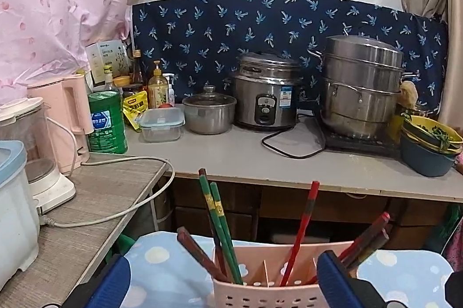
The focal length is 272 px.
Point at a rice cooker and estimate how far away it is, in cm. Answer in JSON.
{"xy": [266, 91], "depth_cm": 86.0}
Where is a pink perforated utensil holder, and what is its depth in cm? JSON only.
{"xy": [276, 307], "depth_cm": 28.3}
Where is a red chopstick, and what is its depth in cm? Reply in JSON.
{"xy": [301, 232], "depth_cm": 30.4}
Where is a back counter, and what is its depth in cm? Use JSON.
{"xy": [310, 165], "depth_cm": 73.0}
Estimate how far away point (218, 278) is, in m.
0.27
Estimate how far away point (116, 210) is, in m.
0.51
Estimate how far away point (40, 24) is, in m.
0.55
